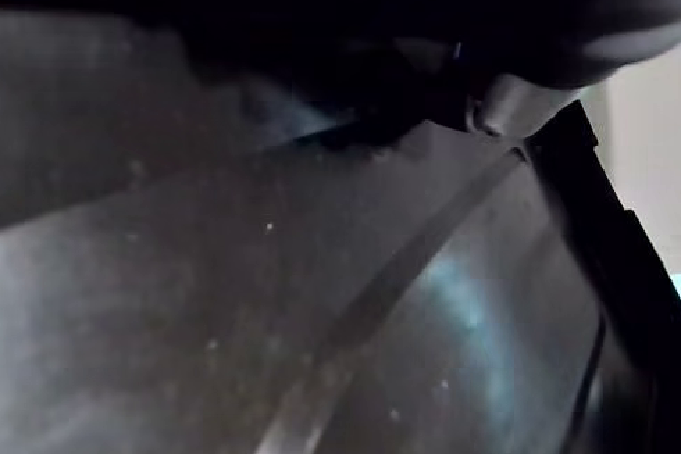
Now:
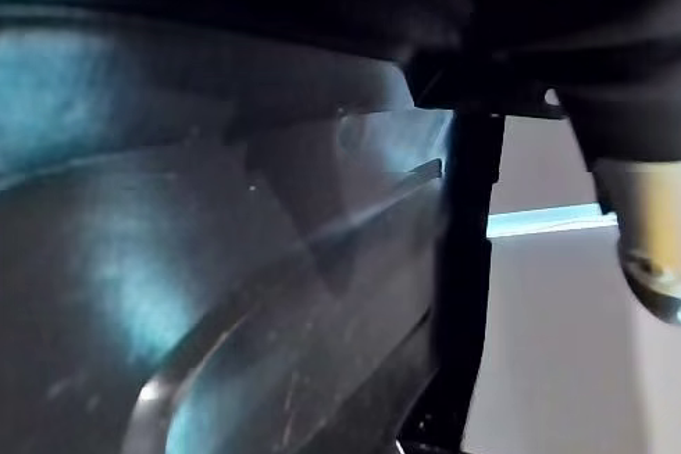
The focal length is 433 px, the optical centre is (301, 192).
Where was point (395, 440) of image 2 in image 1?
out of view
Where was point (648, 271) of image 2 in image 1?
on the gripper
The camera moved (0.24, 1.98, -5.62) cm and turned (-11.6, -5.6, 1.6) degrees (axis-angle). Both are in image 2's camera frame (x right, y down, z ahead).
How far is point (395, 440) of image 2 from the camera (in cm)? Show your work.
Match in image 1: out of view, so can't triangulate
Estimated depth ≈ 12.7 cm
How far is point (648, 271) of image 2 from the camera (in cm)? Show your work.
Match in image 1: it moves with the camera, so can't triangulate
Estimated depth ≈ 10.4 cm
